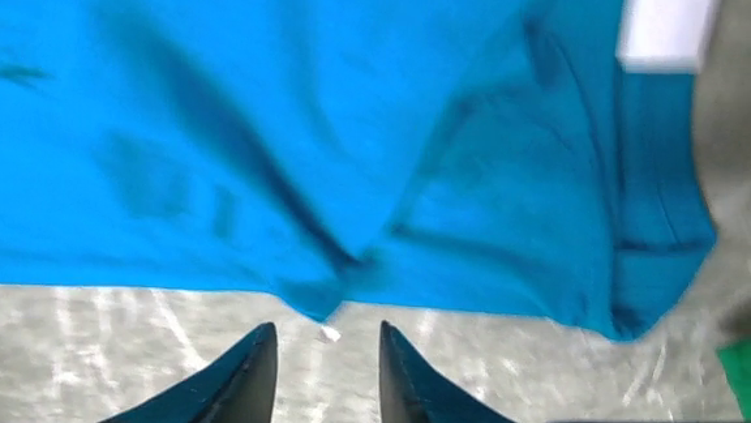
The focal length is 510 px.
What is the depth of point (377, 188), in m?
0.211
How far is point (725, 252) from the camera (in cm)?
19.8
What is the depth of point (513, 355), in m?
0.244
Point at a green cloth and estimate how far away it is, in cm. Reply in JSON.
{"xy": [732, 355], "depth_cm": 19.6}
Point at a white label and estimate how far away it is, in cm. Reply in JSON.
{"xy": [670, 3], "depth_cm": 16.2}
